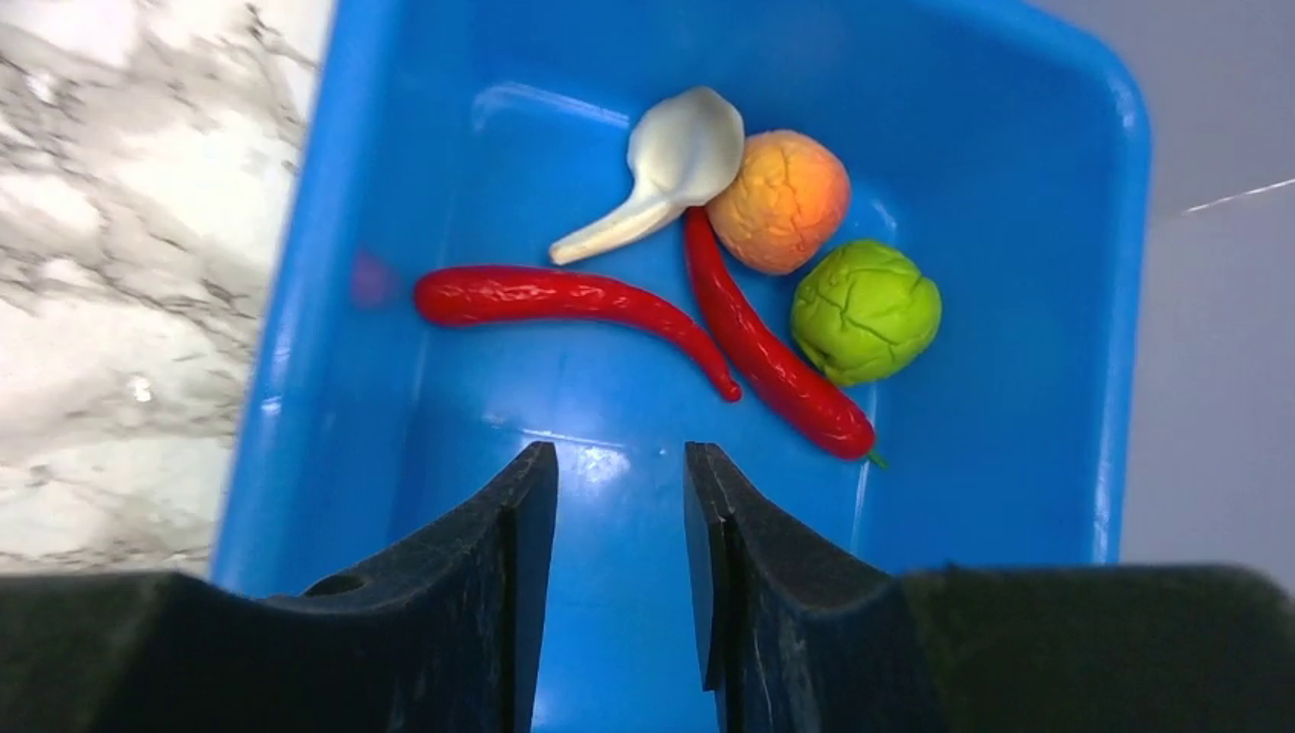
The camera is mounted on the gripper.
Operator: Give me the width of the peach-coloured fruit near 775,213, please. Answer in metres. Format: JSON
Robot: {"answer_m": 0.051}
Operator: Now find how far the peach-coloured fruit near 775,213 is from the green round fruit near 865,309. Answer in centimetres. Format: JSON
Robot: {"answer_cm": 6.0}
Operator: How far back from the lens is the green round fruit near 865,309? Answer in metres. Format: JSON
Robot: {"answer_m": 0.301}
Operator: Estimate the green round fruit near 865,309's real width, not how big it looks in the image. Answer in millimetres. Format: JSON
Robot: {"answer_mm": 65}
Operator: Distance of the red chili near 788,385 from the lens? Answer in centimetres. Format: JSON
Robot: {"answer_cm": 32.2}
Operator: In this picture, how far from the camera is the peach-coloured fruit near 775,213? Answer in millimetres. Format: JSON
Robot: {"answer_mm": 296}
